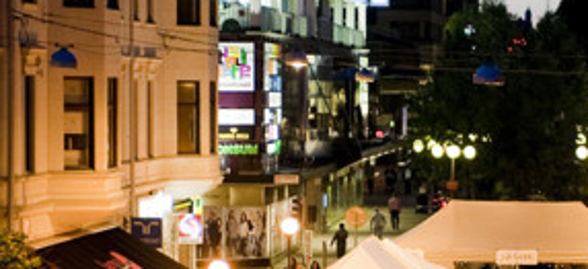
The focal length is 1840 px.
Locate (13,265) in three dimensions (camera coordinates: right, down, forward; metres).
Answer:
(-4.02, 1.89, 26.70)

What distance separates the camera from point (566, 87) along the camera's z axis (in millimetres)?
71857

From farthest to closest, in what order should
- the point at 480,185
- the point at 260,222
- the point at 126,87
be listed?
the point at 480,185
the point at 260,222
the point at 126,87

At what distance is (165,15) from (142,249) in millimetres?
7702

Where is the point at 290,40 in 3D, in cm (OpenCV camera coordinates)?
(-11, -372, 7281)

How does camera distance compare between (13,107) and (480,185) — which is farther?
(480,185)

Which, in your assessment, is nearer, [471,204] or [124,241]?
[124,241]

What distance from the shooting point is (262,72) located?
5769cm

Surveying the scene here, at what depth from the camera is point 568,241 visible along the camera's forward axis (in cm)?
4275

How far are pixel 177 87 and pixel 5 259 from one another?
1832 cm

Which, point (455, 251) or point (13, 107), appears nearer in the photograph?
point (13, 107)

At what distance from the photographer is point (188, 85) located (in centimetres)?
4502

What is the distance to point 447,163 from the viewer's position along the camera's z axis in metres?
74.9

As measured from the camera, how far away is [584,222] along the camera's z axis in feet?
143

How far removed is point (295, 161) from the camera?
227ft

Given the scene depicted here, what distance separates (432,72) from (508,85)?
191 inches

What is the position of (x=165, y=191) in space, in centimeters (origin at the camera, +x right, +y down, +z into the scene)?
(-308, 139, 4443)

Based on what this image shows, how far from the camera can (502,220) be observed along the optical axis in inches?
1752

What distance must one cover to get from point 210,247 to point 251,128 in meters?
4.52

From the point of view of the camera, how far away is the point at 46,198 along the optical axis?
3394cm

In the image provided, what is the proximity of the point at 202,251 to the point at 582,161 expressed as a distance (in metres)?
19.9

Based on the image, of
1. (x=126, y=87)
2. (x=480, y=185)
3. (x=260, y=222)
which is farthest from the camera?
(x=480, y=185)

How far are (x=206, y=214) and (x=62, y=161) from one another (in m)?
25.7
